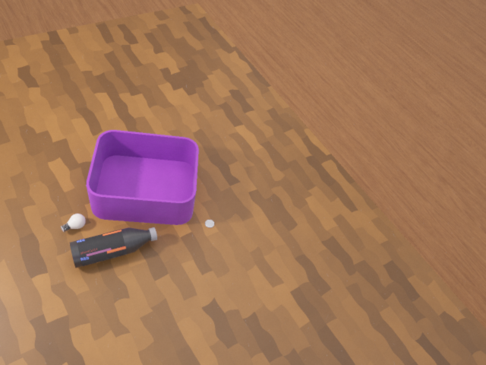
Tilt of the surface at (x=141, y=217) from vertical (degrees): 0 degrees
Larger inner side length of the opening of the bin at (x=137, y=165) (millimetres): 241 mm
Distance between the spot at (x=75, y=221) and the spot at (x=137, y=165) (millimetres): 233 mm
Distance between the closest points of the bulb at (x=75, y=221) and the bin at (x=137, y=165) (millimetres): 26 mm
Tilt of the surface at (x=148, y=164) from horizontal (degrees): 0 degrees
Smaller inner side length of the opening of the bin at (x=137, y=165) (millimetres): 194 mm
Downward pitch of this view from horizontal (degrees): 52 degrees
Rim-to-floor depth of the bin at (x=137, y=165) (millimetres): 95 mm
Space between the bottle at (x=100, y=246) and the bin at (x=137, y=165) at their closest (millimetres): 31 mm
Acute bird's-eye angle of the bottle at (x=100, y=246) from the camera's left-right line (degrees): 23 degrees
